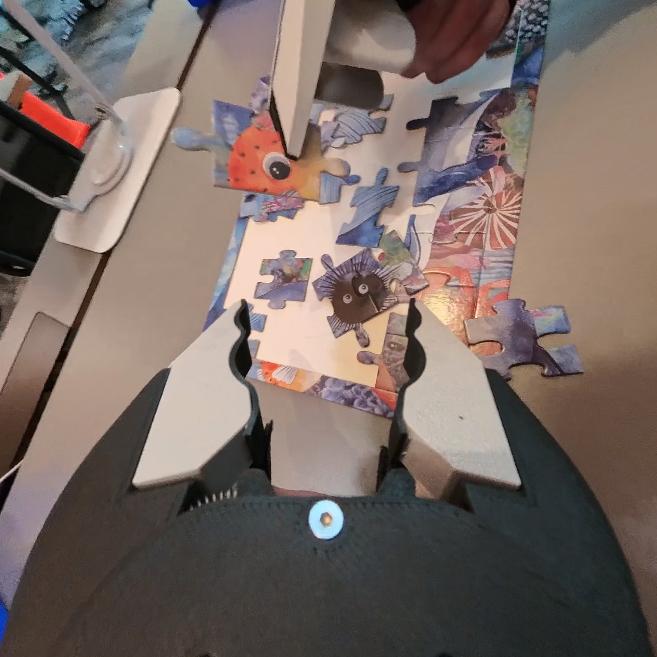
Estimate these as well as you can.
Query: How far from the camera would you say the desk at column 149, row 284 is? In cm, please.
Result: Roughly 28.2 cm.
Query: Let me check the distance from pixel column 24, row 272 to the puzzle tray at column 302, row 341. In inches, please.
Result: Roughly 59.5 in.
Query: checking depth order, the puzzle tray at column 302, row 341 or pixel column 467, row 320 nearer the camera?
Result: Looks like pixel column 467, row 320.
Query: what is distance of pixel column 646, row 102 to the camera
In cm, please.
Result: The depth is 14.7 cm.
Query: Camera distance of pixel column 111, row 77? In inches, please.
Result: Close to 94.0 in.
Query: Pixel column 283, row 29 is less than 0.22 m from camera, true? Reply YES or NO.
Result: YES
